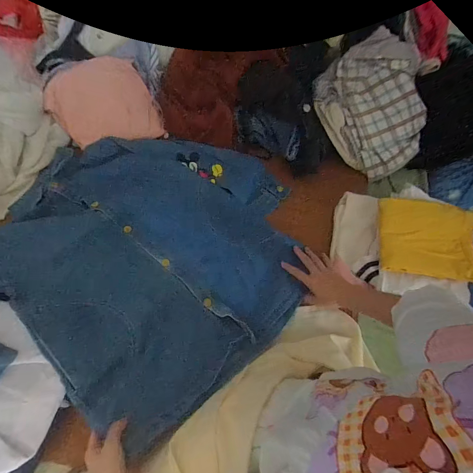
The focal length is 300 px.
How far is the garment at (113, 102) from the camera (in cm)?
76.7
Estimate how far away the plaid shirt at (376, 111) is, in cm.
71.2
